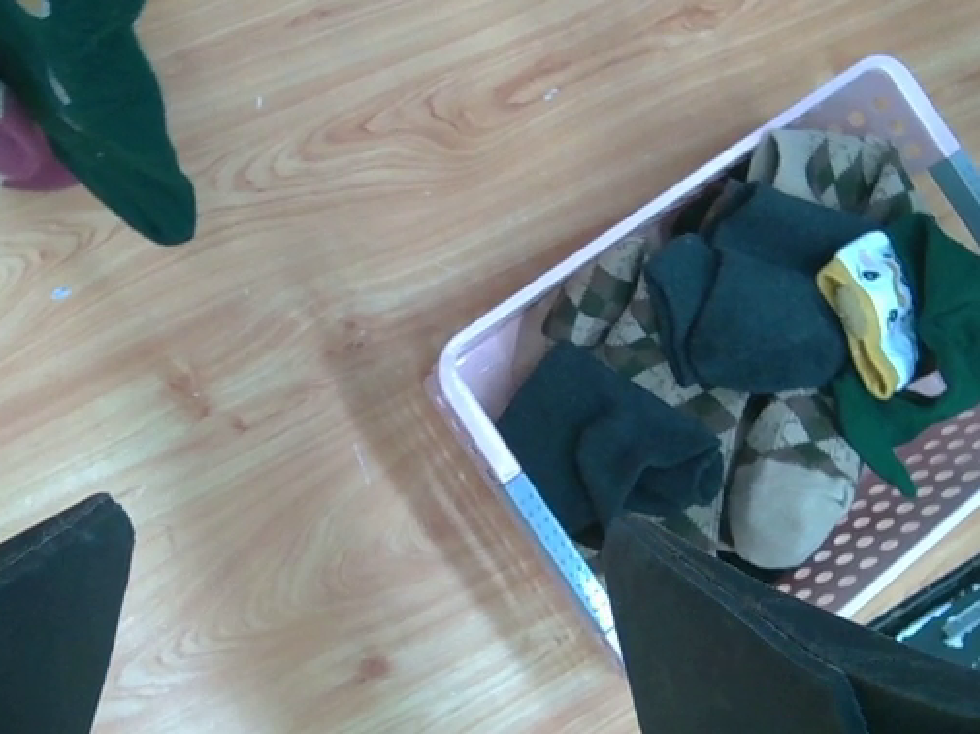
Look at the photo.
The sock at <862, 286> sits 376 mm from the camera.
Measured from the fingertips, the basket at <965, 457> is 422 mm away.
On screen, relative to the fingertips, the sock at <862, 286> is higher.
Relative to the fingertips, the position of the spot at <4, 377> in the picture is higher.
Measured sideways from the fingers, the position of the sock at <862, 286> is 221 mm right.
